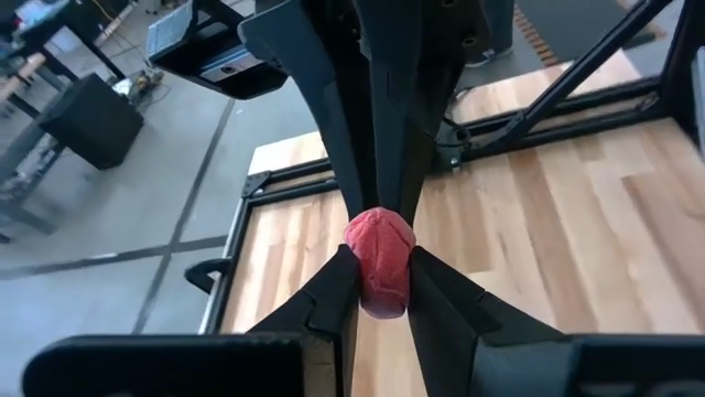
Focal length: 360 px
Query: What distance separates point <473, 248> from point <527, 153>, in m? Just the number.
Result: 0.197
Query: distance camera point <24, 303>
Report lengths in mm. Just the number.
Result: 2513
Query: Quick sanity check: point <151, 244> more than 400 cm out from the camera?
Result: No.
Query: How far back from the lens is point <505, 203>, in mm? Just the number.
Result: 548
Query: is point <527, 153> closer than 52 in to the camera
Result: Yes.
